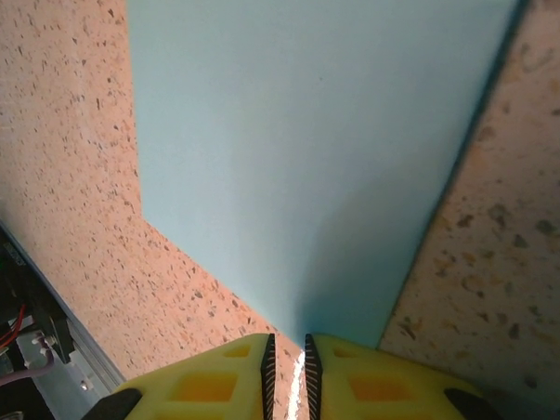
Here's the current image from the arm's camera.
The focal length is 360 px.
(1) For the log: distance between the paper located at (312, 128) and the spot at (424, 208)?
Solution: 2.6 centimeters
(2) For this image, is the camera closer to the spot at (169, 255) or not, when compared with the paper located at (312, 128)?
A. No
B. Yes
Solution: A
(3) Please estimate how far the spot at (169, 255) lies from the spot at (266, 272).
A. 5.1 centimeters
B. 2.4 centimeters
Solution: A
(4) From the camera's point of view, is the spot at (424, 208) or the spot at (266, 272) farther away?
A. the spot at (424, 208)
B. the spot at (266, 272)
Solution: B
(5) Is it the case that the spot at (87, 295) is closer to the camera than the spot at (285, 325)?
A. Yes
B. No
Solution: B
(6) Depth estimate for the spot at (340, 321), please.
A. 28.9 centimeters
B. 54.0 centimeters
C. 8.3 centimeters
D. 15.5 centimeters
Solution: C
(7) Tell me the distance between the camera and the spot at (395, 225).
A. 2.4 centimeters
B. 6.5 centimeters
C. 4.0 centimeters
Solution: B
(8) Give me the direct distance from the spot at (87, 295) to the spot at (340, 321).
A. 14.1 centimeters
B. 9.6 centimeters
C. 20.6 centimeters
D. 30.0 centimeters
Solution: C
